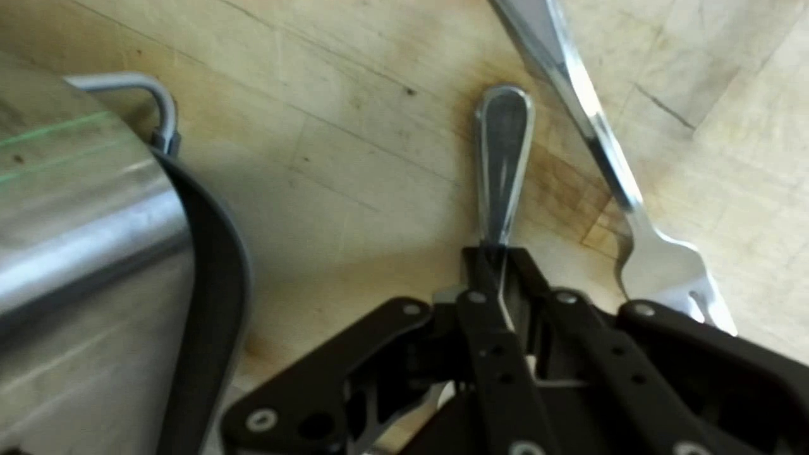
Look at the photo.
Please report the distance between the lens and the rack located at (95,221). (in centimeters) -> 10.2
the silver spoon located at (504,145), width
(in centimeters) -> 1.6
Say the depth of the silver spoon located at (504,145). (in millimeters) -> 155
